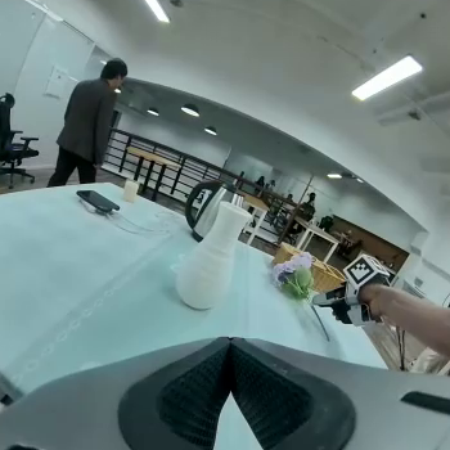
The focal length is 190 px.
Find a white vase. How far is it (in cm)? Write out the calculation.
Pixel: (205, 271)
Edges: (194, 306), (228, 202)
Span in the image = sqrt((228 - 194)^2 + (306 - 202)^2) = 109 px
Physical span: about 19.0 cm
Depth = focal length * physical span / span in the image = 190 * 19.0 / 109 = 33.1 cm
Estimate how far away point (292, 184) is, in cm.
452.8
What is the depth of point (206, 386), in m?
0.083
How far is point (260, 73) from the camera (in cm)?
271.5
